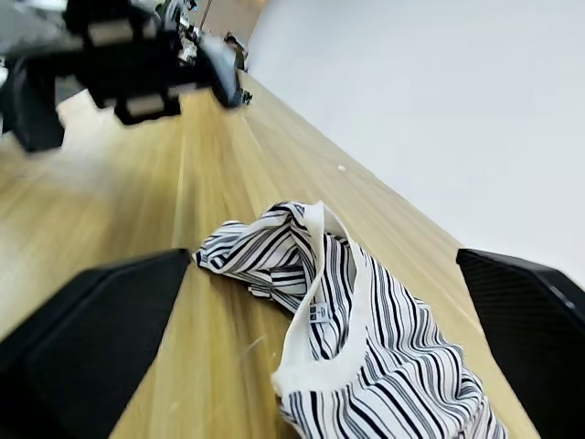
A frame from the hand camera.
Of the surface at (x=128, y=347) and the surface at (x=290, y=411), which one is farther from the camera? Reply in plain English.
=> Looks like the surface at (x=290, y=411).
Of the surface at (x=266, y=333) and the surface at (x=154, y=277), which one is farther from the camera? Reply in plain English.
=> Looks like the surface at (x=266, y=333).
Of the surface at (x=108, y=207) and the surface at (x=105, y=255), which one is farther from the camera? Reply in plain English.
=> Looks like the surface at (x=108, y=207).
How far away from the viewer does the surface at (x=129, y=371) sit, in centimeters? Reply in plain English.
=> It's 6.6 cm away.
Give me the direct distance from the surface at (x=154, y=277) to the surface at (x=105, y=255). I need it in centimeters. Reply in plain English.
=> About 15.4 cm apart.
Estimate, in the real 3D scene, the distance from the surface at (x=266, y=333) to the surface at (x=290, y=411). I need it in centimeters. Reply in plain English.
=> Around 7.2 cm.
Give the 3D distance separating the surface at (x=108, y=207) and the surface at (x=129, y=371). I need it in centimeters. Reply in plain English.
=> Close to 21.9 cm.
